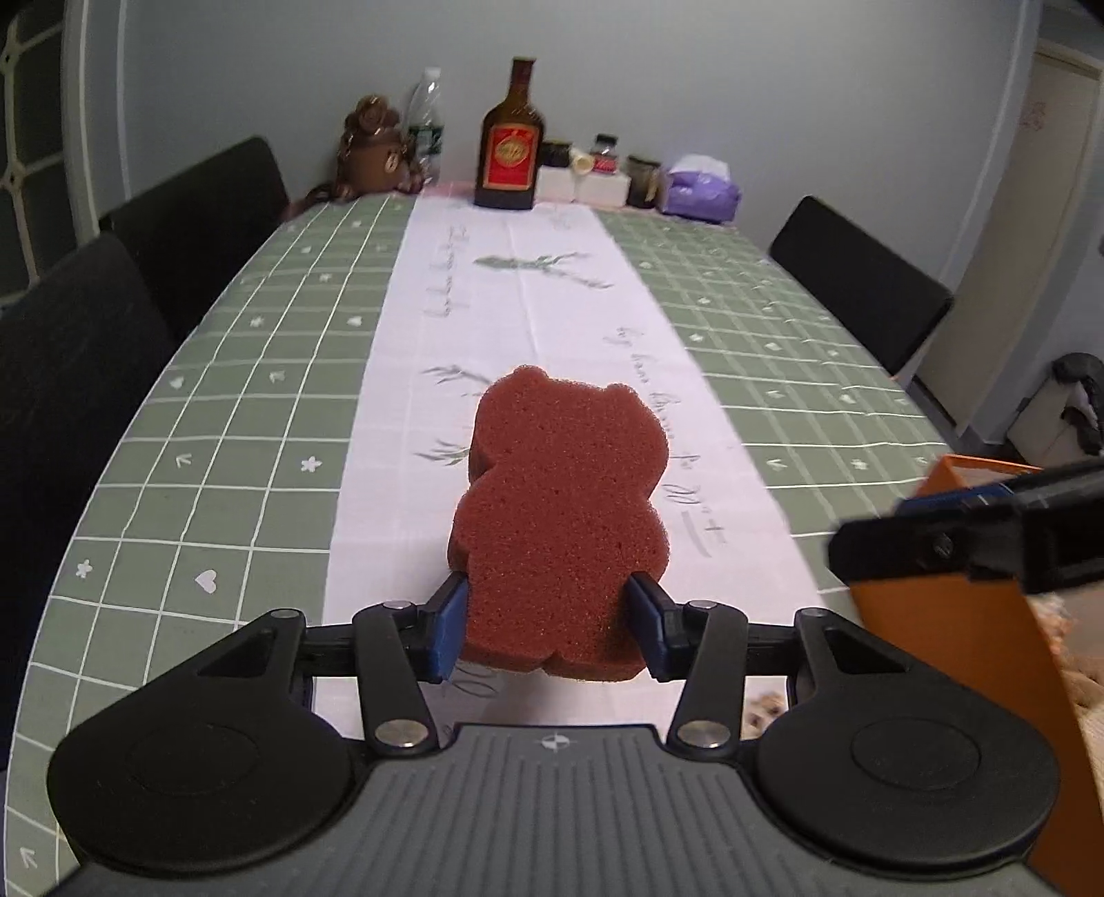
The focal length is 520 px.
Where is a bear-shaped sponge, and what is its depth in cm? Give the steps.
Position in the image: (553, 521)
Opposite edges: (458, 506), (668, 548)
Size in pixels = sqrt((668 - 458)**2 + (548 - 506)**2) = 214 px
True size ~ 6.7 cm
Depth = focal length * true size / size in pixels = 520 * 6.7 / 214 = 16.3 cm
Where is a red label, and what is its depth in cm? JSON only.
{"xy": [511, 144], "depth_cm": 66.5}
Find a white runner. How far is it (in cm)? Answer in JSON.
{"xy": [488, 294], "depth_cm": 51.4}
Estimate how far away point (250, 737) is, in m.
0.053
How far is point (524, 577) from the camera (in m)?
0.149
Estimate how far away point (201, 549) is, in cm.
24.7
